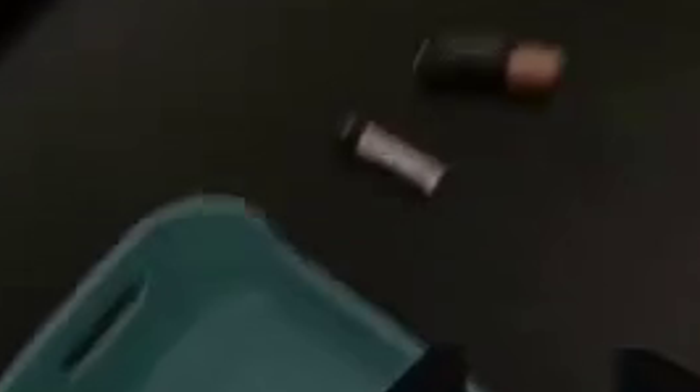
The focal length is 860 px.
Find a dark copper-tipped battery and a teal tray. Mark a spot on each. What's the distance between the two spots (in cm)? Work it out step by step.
Dark copper-tipped battery: pixel (464, 61), depth ≈ 30.9 cm
Teal tray: pixel (211, 359), depth ≈ 28.4 cm
Offset across the image ≈ 13.4 cm
Depth offset = 30.9 - 28.4 = 2.5 cm
Total distance = sqrt(offset across the image^2 + depth offset^2) = sqrt(13.4^2 + 2.5^2) = 13.6 cm
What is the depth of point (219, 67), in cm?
32.1
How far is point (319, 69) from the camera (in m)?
0.32
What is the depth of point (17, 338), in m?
0.29
